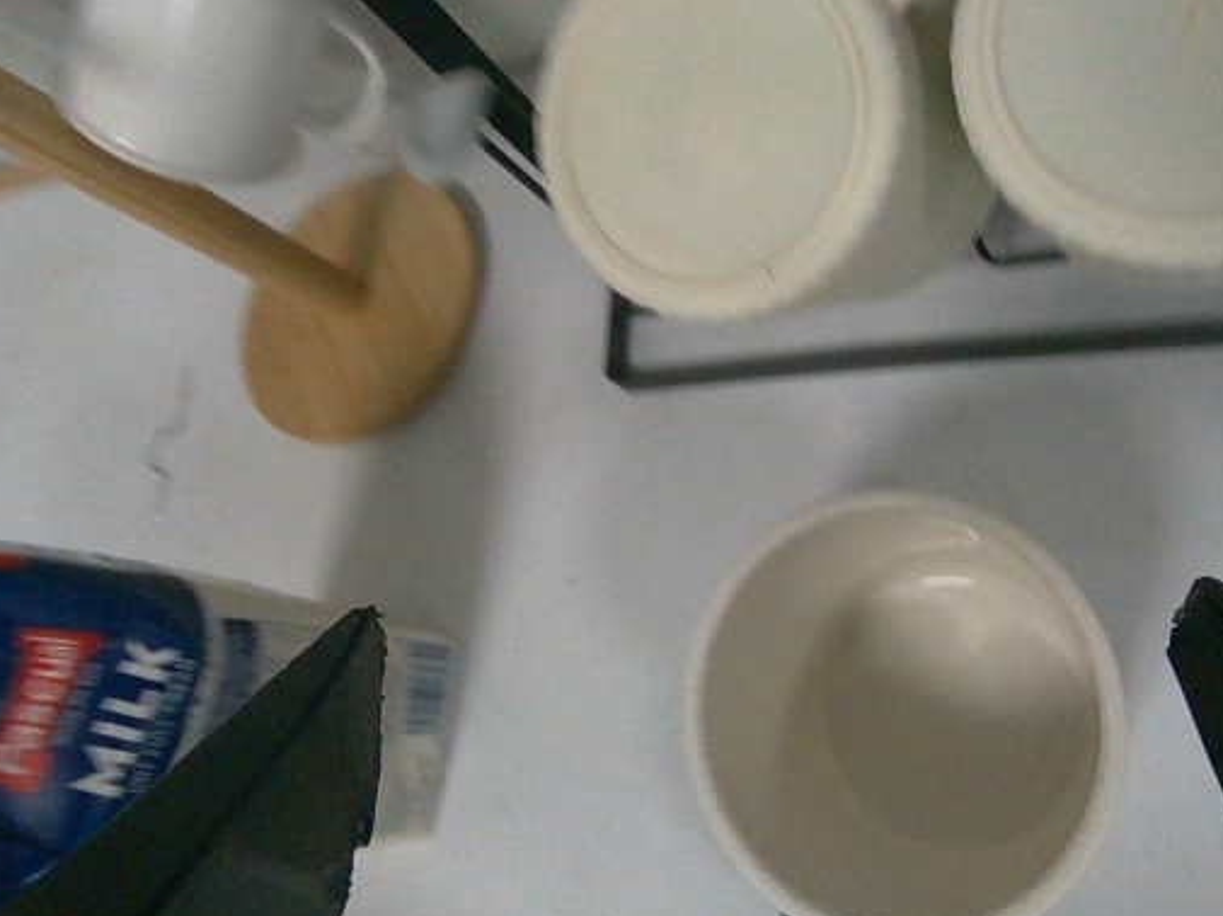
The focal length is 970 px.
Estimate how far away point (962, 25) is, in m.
0.165
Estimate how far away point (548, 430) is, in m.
0.375
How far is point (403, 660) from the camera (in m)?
0.329
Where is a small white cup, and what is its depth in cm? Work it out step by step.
Position in the image: (199, 32)
Edge pixels: (75, 10), (384, 70)
Size in the image = sqrt((384 - 75)^2 + (70 - 10)^2) = 315 px
Real size ≈ 9.7 cm
Distance = focal length * real size / size in the image = 970 * 9.7 / 315 = 29.9 cm
